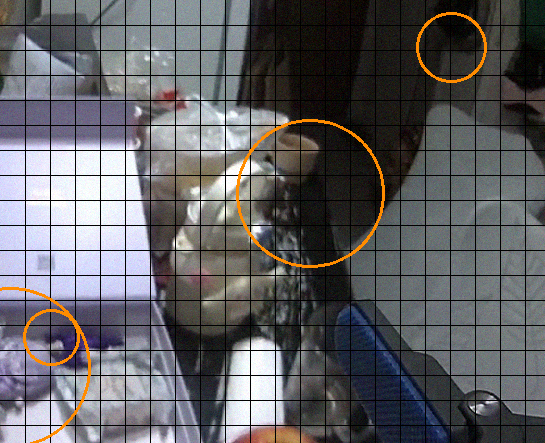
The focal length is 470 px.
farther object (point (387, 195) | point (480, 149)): Point (387, 195)
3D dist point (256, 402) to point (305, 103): 374 cm
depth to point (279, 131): 59 cm
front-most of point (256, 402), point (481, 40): Point (256, 402)
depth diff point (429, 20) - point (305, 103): -113 cm
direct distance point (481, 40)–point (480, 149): 134 cm
